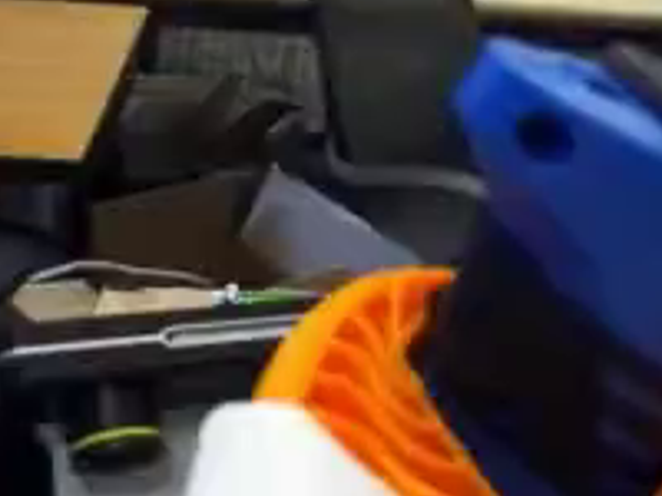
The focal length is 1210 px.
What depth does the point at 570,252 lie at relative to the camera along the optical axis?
16.5 centimetres

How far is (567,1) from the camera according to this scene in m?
2.26

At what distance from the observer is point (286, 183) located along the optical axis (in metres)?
1.18

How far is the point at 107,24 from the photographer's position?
183.3 cm

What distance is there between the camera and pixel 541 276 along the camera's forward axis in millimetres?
167

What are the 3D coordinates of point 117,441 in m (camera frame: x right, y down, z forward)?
(-0.045, 0.042, 0.278)

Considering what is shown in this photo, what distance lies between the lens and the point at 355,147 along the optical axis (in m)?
1.67

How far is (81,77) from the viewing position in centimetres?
161.5

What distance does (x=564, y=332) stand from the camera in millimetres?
166

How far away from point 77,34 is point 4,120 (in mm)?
341

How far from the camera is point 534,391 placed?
0.17 m

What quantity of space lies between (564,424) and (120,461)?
0.14 meters

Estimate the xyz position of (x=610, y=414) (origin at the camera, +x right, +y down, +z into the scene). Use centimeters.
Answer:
(3.8, 2.3, 16.4)

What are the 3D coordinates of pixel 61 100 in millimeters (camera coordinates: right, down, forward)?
(-315, -178, 1536)
